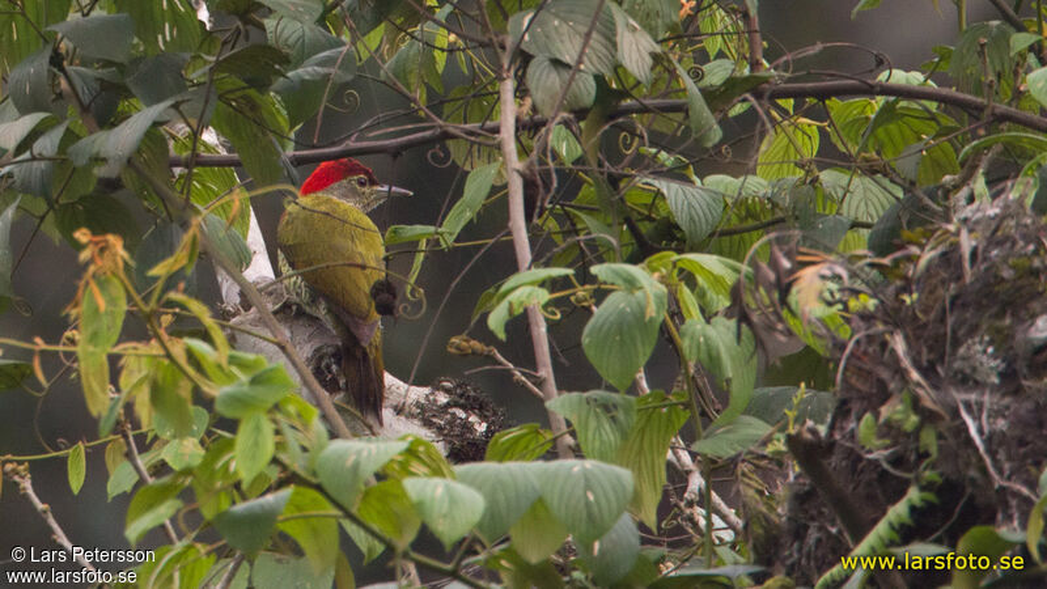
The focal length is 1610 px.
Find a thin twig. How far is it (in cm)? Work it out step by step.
Pixel: (143, 474)
Endpoints: (122, 426), (176, 543)
Span in pixels = √((176 - 122)² + (543 - 426)²) = 129 px
Actual span ≈ 7.1 cm
Depth = focal length · actual span / span in pixels = 1610 · 7.1 / 129 = 88.6 cm
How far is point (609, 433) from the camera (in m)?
0.700
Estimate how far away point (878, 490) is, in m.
0.675
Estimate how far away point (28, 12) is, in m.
0.880
